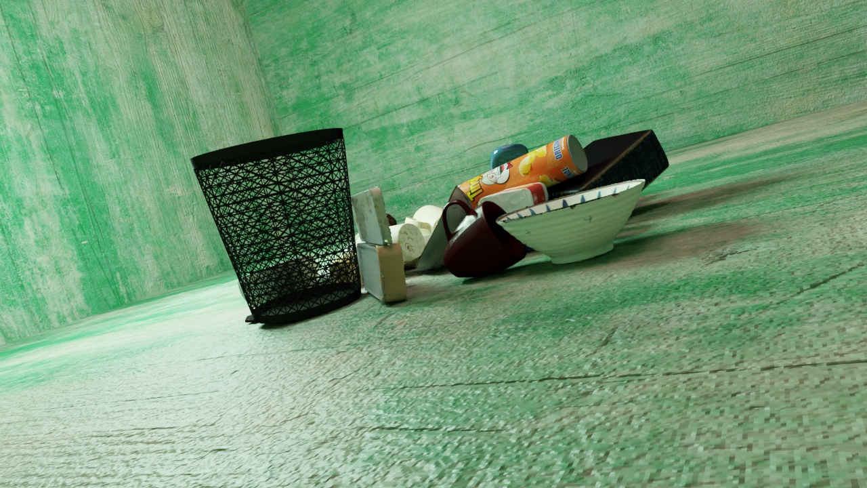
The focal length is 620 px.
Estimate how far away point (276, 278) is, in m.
1.029
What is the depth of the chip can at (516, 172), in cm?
100.1
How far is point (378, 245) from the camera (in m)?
0.845
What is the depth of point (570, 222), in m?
0.703
